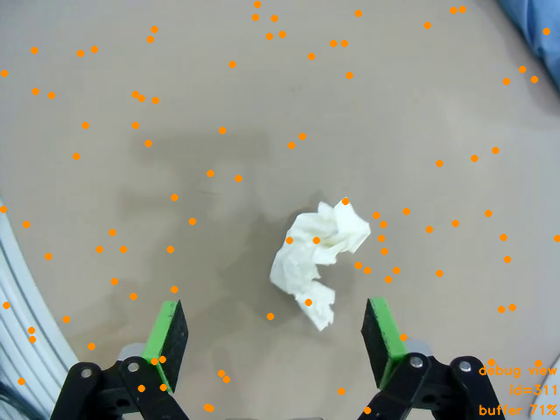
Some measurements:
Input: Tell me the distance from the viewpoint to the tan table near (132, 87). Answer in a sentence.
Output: Looking through the camera, the tan table near (132, 87) is about 16.8 centimetres away.
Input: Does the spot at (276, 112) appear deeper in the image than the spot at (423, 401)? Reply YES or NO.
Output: YES
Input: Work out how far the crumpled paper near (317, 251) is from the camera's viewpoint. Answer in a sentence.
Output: The estimated depth of the crumpled paper near (317, 251) from the camera is 16.5 centimetres.
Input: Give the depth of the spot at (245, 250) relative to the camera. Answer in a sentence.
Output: The spot at (245, 250) is at a depth of 19.1 centimetres.
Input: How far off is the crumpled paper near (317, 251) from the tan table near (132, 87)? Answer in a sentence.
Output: The distance from the tan table near (132, 87) to the crumpled paper near (317, 251) is 14.6 centimetres.
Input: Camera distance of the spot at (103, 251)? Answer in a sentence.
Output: The distance between the camera and the spot at (103, 251) comes out to 17.3 centimetres.
